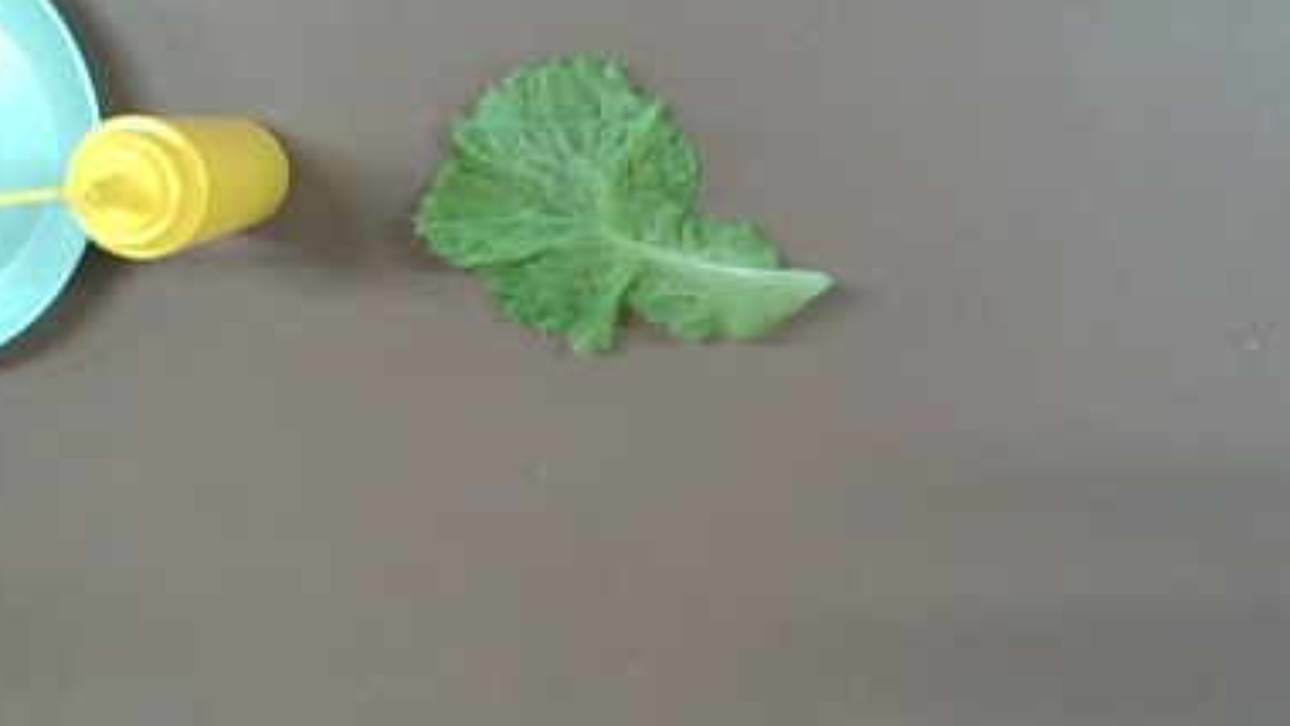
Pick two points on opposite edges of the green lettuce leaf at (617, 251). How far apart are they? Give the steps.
True size ≈ 14.0 cm
Edge pixels: (477, 103), (701, 340)
Size in pixels = sqrt((701 - 477)^2 + (340 - 103)^2) = 326 px
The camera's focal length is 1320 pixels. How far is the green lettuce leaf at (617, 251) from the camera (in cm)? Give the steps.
Depth = focal length * true size / size in pixels = 1320 * 14.0 / 326 = 56.7 cm
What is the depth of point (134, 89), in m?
0.572
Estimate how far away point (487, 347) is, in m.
0.592
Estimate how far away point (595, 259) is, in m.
0.563
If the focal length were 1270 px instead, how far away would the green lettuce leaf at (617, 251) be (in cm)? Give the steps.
Depth = focal length * true size / size in pixels = 1270 * 14.0 / 326 = 54.5 cm
